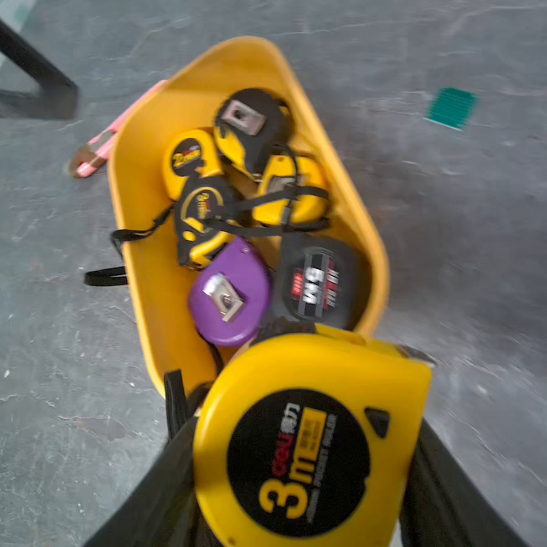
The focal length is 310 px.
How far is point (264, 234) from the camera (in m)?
0.237
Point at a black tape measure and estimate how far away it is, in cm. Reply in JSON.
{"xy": [253, 118], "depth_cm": 25.6}
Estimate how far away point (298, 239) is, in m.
0.215
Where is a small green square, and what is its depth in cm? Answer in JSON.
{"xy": [450, 110], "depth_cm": 24.3}
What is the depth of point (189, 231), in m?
0.251
